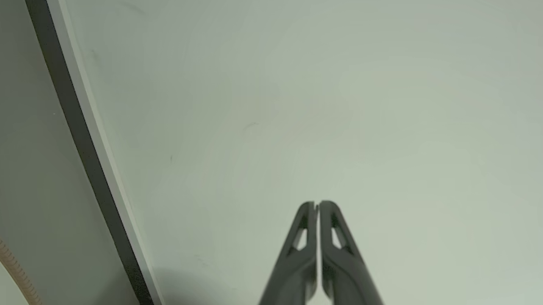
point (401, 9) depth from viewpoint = 19.6 in.
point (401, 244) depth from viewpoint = 26.4 in.
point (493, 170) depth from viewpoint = 22.4 in.
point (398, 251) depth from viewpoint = 26.8 in.
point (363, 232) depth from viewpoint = 26.6 in.
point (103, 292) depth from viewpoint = 28.6 in.
